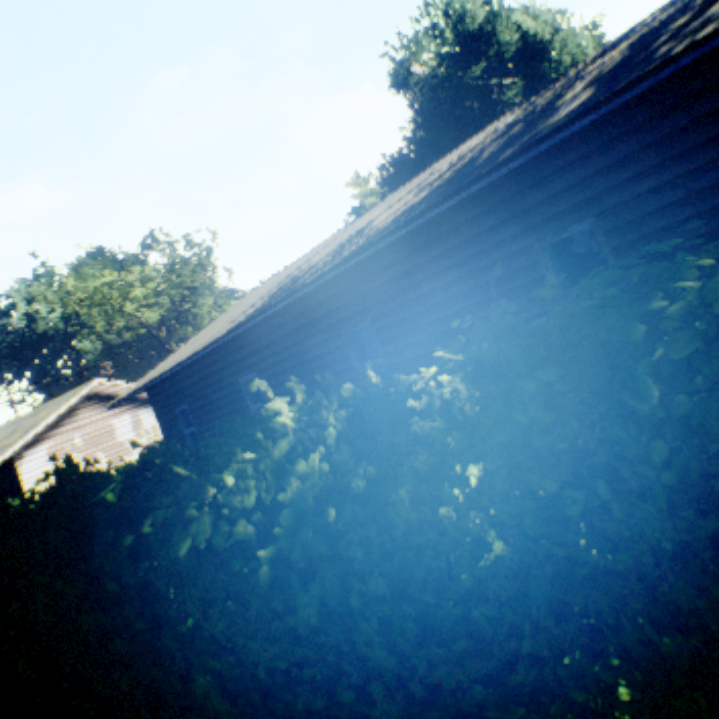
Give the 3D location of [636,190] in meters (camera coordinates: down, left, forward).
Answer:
(-1.99, -3.24, 7.47)

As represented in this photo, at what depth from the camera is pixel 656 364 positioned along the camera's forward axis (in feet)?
6.69

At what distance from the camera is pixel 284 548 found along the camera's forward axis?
296 cm

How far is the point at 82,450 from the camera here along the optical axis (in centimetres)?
3251

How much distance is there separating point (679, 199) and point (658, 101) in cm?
111

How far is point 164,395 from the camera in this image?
21.5m

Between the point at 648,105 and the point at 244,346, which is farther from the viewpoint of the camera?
the point at 244,346

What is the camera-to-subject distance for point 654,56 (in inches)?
242

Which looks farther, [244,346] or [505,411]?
[244,346]

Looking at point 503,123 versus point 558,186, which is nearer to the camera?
point 558,186

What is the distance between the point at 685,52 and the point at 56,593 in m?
7.46

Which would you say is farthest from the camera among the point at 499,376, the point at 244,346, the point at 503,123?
the point at 244,346

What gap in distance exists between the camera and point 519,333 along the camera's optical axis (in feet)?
6.90

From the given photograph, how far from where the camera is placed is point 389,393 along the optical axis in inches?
130

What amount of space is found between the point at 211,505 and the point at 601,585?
215 centimetres

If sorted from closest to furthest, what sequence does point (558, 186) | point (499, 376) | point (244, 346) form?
1. point (499, 376)
2. point (558, 186)
3. point (244, 346)

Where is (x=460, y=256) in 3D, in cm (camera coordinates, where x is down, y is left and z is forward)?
(-160, -154, 987)

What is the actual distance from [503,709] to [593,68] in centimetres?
934

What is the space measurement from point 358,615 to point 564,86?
957 centimetres

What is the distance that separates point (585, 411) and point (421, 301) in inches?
342

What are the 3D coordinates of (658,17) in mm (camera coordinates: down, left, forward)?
(-5369, -4691, 9699)

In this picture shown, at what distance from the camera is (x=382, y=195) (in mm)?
72620

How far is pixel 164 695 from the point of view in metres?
4.68
